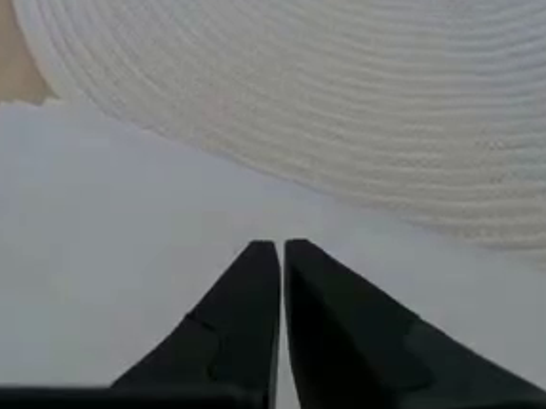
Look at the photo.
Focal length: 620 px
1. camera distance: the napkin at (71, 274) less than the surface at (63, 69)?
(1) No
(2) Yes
(2)
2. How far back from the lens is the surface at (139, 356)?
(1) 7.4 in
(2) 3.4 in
(1)
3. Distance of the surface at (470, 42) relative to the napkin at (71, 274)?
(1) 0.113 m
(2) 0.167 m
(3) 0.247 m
(2)
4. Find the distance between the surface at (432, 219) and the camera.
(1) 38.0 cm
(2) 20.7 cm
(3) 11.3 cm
(2)
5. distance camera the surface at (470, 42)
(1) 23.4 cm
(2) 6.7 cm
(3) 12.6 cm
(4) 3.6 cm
(1)
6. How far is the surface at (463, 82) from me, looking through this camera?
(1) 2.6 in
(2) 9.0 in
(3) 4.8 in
(2)
